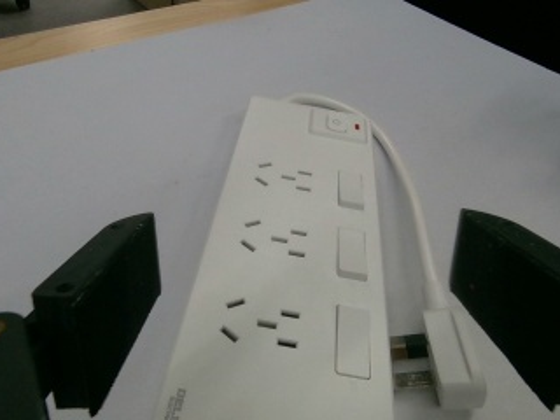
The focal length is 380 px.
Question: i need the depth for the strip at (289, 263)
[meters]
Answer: About 0.176 meters.

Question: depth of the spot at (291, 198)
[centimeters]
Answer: About 20.3 centimeters.

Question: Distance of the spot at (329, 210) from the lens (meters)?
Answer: About 0.201 meters.

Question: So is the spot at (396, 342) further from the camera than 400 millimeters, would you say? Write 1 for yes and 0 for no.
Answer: 0

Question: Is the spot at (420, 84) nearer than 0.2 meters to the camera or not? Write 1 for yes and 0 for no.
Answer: 0

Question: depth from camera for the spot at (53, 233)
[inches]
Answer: About 7.7 inches.

